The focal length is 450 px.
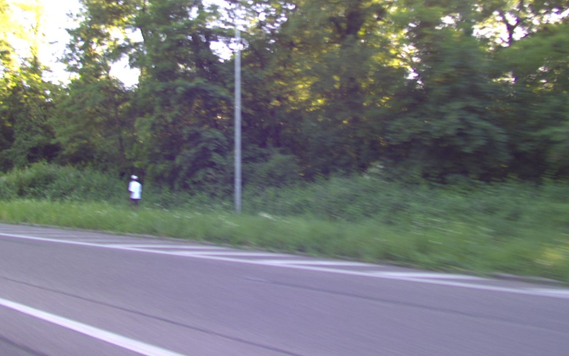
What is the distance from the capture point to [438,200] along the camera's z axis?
14.6 metres

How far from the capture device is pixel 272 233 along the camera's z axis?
10989mm

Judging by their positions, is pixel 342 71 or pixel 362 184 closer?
pixel 362 184

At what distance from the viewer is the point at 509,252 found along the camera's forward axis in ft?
28.7

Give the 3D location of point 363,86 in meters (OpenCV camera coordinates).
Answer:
(4.26, -4.92, 25.66)

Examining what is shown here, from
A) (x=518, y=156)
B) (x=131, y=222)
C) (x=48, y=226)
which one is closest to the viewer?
(x=131, y=222)

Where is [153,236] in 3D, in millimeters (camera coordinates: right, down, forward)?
(-3678, 1601, 12376)

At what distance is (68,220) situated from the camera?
587 inches

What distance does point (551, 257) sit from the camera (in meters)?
8.44

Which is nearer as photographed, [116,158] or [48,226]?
[48,226]

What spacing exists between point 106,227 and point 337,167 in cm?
1075

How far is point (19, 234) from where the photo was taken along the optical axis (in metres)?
11.7

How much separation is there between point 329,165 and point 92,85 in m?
14.6

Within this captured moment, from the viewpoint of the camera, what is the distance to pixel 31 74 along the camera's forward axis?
34.1m

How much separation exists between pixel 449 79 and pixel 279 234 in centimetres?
900

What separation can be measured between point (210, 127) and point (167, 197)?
396 cm

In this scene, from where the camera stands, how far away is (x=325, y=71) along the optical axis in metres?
21.3

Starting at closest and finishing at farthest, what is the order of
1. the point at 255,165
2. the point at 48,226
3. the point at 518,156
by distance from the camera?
the point at 48,226 → the point at 518,156 → the point at 255,165

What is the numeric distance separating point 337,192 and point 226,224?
5.38 metres

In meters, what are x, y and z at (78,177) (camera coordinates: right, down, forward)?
(-11.80, 0.01, 24.58)

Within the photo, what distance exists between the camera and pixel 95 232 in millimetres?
12971

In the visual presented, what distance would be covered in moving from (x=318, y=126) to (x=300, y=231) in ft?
33.9

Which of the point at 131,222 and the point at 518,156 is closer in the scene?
the point at 131,222
